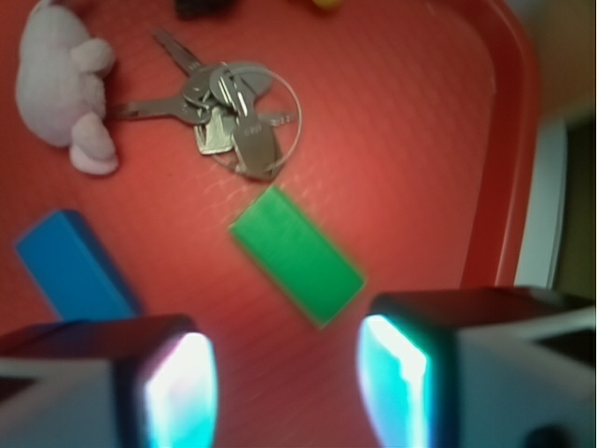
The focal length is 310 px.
**Question:** At what distance from the camera does the spot at (x=242, y=337) appear? Reply in plain English.
**Answer:** Seen from the camera, the spot at (x=242, y=337) lies at a depth of 143 mm.

**Question:** the depth at the green block at (x=297, y=255)? Reply in plain English.
**Answer:** Along the camera's viewing axis, the green block at (x=297, y=255) is 140 mm out.

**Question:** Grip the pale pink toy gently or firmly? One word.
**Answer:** Gently

**Question:** Depth of the spot at (x=497, y=258) from the viewer? Reply in plain English.
**Answer:** Measured from the camera, the spot at (x=497, y=258) is 143 mm away.

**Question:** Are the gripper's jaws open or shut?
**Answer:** Open, holding nothing

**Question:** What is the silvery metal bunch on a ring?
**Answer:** It is a set of keys.

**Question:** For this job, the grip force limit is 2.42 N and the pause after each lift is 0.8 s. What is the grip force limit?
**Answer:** 2.42 N

